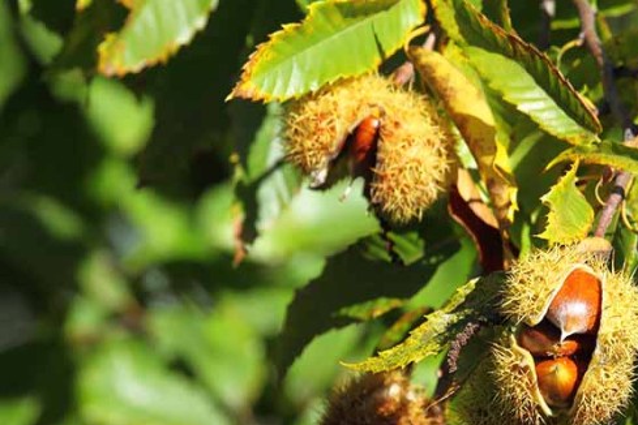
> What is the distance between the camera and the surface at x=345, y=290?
26.8 in
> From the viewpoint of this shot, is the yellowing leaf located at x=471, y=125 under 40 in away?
yep
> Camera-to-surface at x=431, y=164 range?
23.7 in
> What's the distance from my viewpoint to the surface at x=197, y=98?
28.8 in
